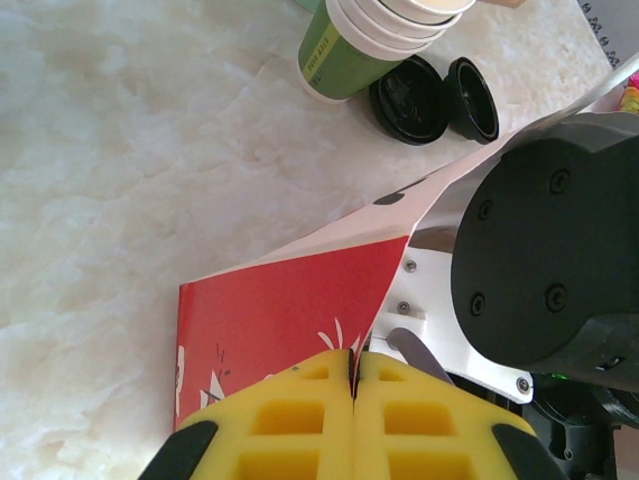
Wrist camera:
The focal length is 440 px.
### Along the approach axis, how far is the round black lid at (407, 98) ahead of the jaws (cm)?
36

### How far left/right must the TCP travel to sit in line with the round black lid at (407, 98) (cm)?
right: 5

